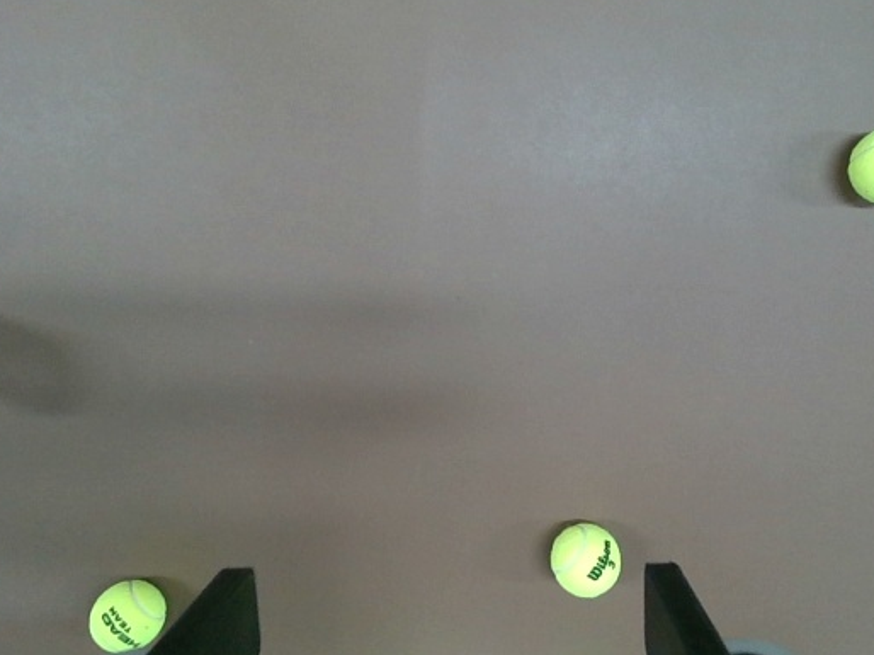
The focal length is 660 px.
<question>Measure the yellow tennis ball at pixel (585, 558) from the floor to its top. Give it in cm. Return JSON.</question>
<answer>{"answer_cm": 5.5}</answer>
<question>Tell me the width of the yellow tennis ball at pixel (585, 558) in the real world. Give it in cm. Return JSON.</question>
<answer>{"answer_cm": 6.5}</answer>
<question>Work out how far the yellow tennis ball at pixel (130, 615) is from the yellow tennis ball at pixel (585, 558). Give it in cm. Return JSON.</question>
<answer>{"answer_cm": 45.8}</answer>
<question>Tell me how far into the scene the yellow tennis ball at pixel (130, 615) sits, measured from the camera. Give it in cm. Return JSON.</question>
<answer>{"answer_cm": 65.3}</answer>
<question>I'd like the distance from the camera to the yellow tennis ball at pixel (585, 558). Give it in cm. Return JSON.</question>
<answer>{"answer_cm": 62.2}</answer>
